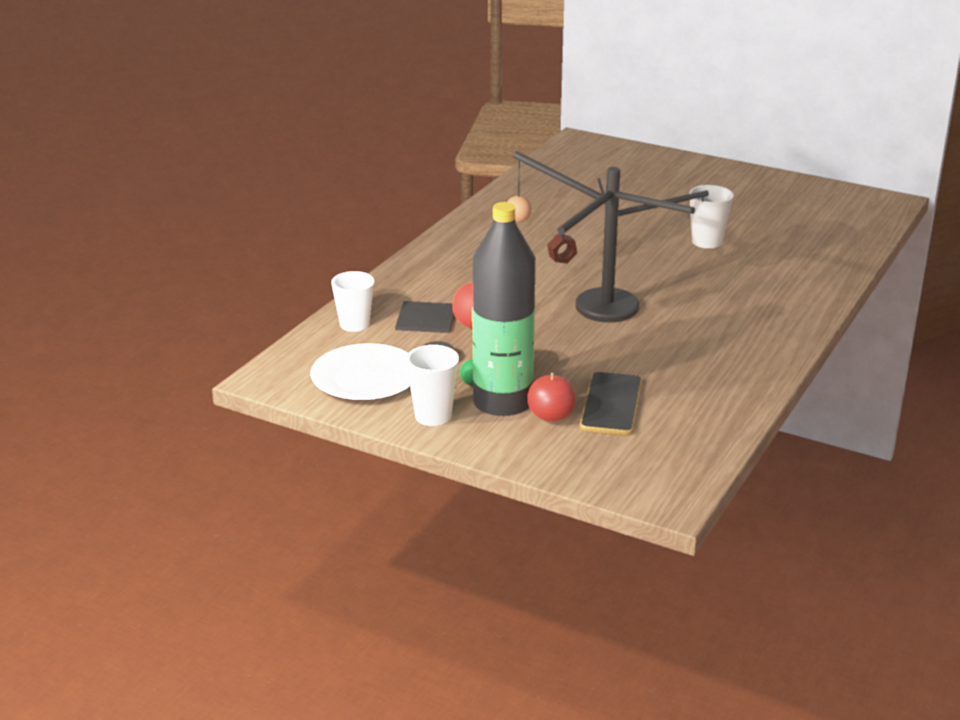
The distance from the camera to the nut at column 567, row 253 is 2.22 m.
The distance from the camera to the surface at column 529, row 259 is 2.02 m.
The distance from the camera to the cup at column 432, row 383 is 2.05 m.
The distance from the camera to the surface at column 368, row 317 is 2.34 m.
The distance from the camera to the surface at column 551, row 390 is 2.07 m.
